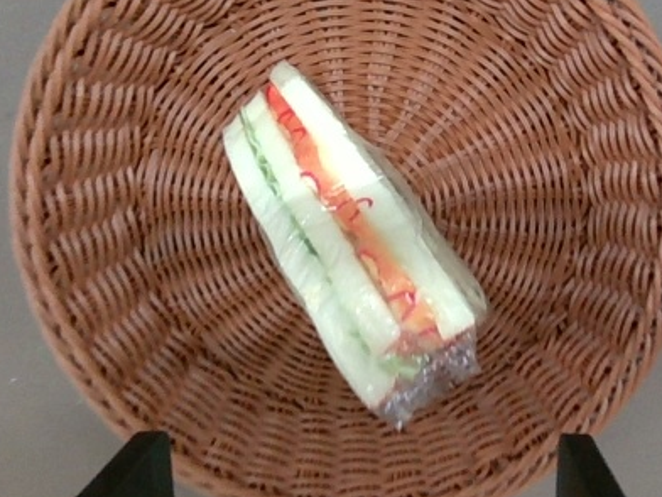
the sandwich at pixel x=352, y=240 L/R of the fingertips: Left.
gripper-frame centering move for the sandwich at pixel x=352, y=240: Left: 0.011 m and up: 0.037 m.
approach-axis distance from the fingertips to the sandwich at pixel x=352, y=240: 0.079 m.
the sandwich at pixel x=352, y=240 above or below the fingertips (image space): Above.
